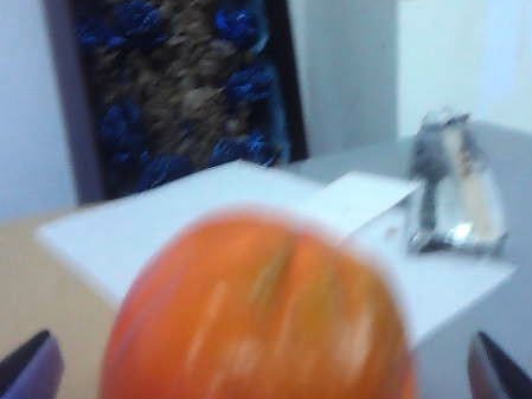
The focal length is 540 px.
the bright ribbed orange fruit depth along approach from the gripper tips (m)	0.013
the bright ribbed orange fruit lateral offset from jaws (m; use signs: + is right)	-0.004
